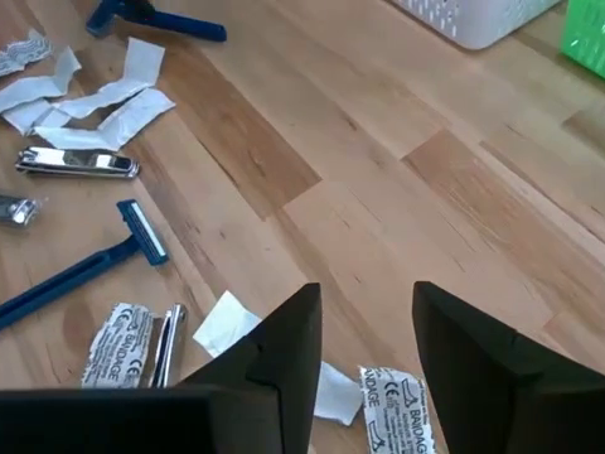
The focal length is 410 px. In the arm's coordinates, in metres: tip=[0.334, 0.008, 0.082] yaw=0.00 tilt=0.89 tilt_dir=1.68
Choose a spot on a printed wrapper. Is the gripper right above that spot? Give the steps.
Printed wrapper: at (392, 397)
Spot straight below the gripper: (386, 366)
Error right in the picture ≈ 0.002 m
Error up in the picture ≈ -0.014 m
Picture right, in the arm's axes = (cos(yaw), sin(yaw)) = (cos(0.00), sin(0.00)) = (1.000, 0.000)
Picture up, in the arm's axes = (-sin(yaw), cos(yaw)) = (0.000, 1.000)
Move = error right × picture right + error up × picture up = 0.002 × (1.000, 0.000) + (-0.014) × (0.000, 1.000) = (0.002, -0.014) m
Goal = tip + move = (0.334, 0.008) + (0.002, -0.014) = (0.336, -0.006) m
Length of the move = √(0.002² + (-0.014)²) = 0.014 m
Lined up (within 0.02 m)? 0.014 < 0.02, so yes
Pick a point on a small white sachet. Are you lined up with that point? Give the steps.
Small white sachet: at (222, 324)
Spot straight below the gripper: (386, 366)
Error right in the picture ≈ -0.077 m
Error up in the picture ≈ 0.020 m
Picture right, in the arm's axes = (cos(yaw), sin(yaw)) = (cos(0.00), sin(0.00)) = (1.000, 0.000)
Picture up, in the arm's axes = (-sin(yaw), cos(yaw)) = (0.000, 1.000)
Move = error right × picture right + error up × picture up = -0.077 × (1.000, 0.000) + 0.020 × (0.000, 1.000) = (-0.077, 0.020) m
Goal = tip + move = (0.334, 0.008) + (-0.077, 0.020) = (0.257, 0.028) m
Length of the move = √((-0.077)² + 0.020²) = 0.080 m
Lined up (within 0.02 m)? 0.080 ≥ 0.02, so no
